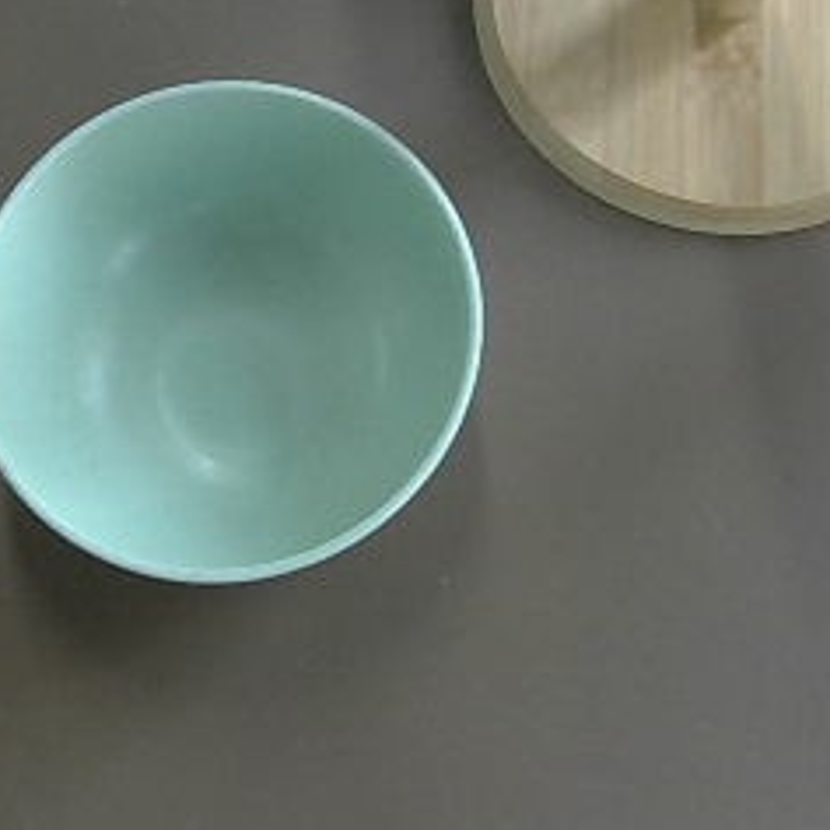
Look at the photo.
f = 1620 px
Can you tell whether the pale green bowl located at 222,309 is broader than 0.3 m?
No.
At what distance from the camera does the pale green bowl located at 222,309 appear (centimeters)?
46 cm.
